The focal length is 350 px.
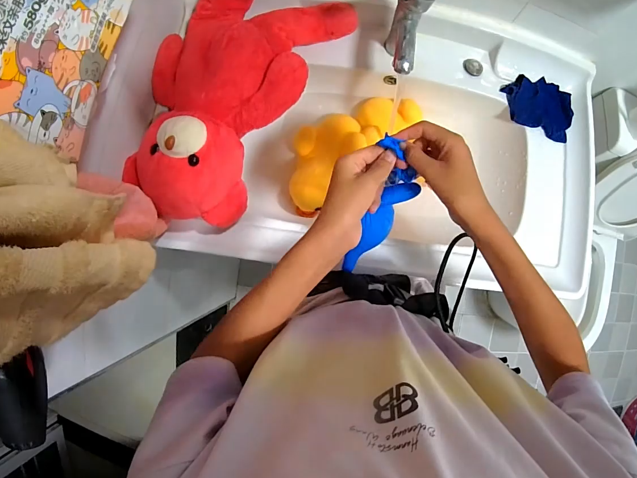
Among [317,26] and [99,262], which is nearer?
[99,262]

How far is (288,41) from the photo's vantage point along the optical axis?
1.548 ft

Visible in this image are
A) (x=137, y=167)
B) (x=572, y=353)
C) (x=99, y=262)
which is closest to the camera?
(x=99, y=262)

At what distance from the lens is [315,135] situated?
1.934ft

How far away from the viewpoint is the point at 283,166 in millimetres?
647

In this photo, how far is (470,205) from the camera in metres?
0.30

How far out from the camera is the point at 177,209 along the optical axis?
0.48 metres

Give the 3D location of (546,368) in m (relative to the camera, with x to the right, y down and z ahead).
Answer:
(0.231, 0.134, 0.284)

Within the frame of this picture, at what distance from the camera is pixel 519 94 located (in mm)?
520

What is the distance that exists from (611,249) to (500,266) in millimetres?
929

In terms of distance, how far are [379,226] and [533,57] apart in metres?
0.46

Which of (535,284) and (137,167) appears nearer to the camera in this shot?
(535,284)

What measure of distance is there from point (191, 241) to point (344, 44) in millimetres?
436

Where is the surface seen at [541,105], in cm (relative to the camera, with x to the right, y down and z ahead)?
(40.7, -24.9, 51.3)

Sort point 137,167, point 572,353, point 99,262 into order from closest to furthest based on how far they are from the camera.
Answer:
1. point 99,262
2. point 572,353
3. point 137,167

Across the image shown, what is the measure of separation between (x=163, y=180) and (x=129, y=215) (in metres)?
0.08

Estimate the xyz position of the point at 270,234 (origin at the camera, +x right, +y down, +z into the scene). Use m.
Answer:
(-0.075, -0.007, 0.538)

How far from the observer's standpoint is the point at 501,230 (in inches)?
11.64

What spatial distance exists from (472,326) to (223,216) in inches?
40.66

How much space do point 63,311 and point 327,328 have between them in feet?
0.75

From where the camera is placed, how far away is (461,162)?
30.8 cm

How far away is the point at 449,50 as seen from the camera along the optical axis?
1.746 ft

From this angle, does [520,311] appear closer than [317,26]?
Yes
